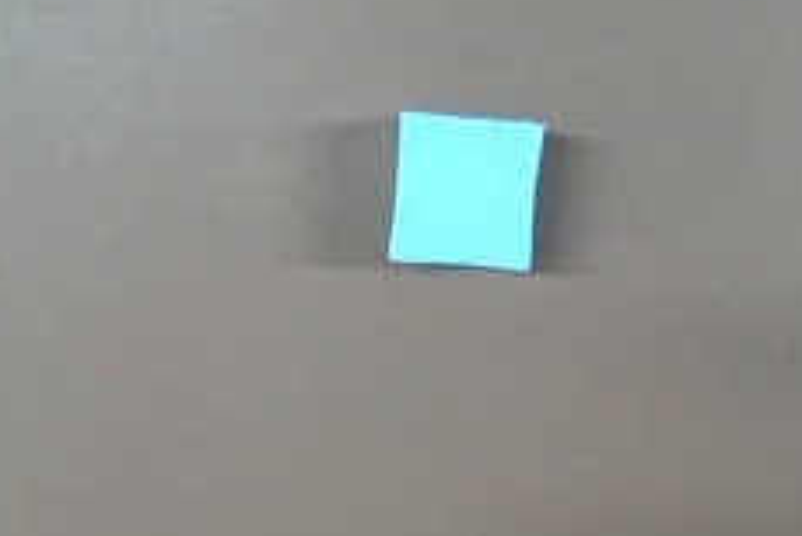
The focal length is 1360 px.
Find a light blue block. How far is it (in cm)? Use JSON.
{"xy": [464, 211], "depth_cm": 55.1}
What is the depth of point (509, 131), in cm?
54.6
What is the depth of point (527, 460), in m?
0.636
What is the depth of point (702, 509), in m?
0.638
